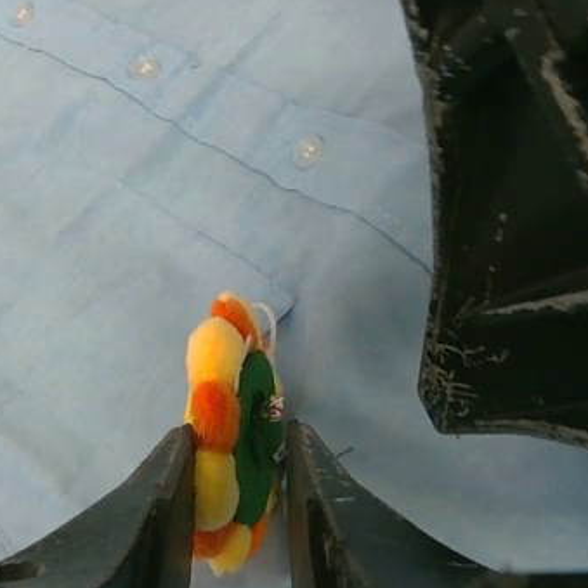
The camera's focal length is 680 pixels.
Q: Can you confirm the jaws are lined up with the brooch near (219, 405) to within 3 centimeters? Format: JSON
A: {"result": true}
